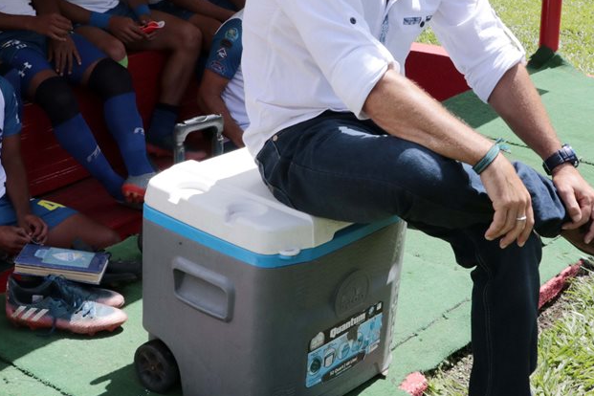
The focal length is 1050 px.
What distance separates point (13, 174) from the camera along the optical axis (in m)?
4.12

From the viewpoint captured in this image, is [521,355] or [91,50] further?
[91,50]

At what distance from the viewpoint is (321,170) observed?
101 inches

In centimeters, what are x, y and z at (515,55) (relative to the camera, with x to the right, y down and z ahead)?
(60, -39, 288)

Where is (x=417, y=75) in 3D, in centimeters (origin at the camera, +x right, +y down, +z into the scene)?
(71, -72, 614)

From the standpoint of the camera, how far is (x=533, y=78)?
603 cm

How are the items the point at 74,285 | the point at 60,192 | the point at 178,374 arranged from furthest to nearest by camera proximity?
the point at 60,192
the point at 74,285
the point at 178,374

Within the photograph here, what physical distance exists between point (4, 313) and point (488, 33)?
174 centimetres

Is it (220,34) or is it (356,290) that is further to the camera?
(220,34)

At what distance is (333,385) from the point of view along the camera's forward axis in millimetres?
2936

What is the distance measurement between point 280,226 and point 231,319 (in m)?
0.29

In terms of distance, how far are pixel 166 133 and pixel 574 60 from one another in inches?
114

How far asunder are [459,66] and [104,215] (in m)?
2.22

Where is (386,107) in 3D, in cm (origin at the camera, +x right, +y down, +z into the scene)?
(21, -21, 247)

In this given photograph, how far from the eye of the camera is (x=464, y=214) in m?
2.46

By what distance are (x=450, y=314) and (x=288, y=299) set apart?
3.43ft

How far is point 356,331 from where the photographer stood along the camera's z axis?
291 cm

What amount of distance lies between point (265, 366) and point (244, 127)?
258 cm

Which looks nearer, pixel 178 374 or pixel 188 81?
pixel 178 374

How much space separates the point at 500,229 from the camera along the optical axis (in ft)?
7.87

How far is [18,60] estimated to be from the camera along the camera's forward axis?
4565 millimetres

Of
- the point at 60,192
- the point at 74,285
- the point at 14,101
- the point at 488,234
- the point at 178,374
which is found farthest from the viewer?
the point at 60,192

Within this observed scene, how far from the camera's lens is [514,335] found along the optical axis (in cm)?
265
